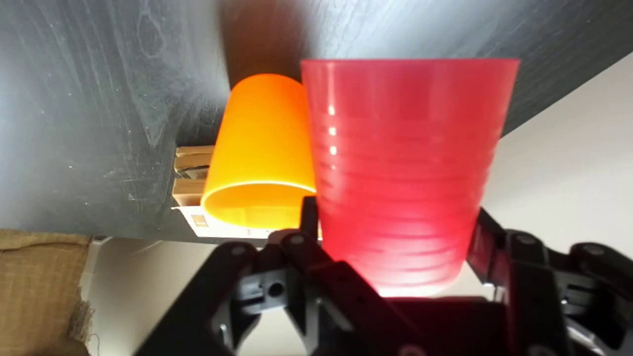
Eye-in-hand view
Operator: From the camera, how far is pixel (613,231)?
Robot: 0.428 m.
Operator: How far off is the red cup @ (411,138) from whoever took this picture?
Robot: 0.110 m.
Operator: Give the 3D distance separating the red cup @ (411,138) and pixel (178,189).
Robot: 0.233 m.
